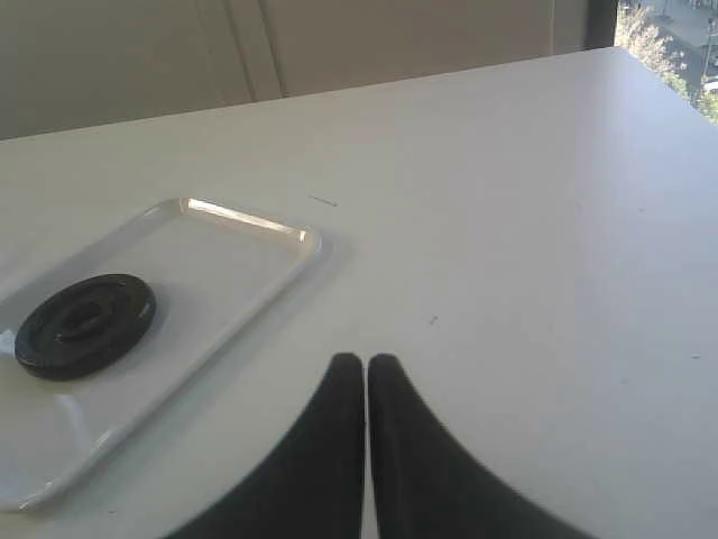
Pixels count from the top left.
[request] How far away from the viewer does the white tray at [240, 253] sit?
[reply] It's about 437 millimetres away.
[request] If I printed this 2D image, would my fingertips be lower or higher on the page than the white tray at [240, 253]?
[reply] The fingertips are lower in the 2D image.
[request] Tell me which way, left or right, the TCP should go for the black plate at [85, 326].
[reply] Left for the black plate.
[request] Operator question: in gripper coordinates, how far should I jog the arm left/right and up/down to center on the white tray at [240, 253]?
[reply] To center the white tray at [240, 253] on the tool axis, the gripper moves 89 millimetres left and 84 millimetres down.
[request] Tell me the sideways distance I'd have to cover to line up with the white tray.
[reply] Roughly 89 millimetres left.
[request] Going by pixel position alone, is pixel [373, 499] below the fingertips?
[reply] Yes.
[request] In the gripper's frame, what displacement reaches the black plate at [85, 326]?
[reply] Shift 178 millimetres left, 106 millimetres down and 230 millimetres forward.
